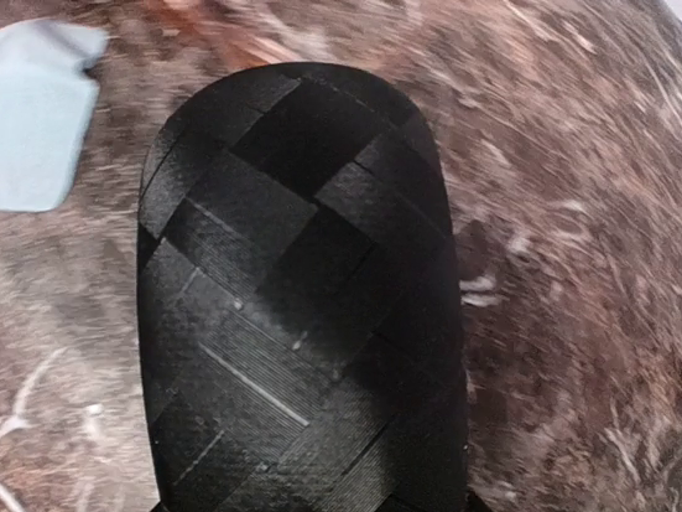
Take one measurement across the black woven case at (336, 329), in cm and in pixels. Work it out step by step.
Physical span ≈ 5.6 cm
Edge pixels: (141, 341), (459, 323)
Span in the image = √((459 − 141)² + (341 − 323)²) = 319 px
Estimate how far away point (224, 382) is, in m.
0.066
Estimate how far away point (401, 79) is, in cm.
19.4
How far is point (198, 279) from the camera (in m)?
0.067
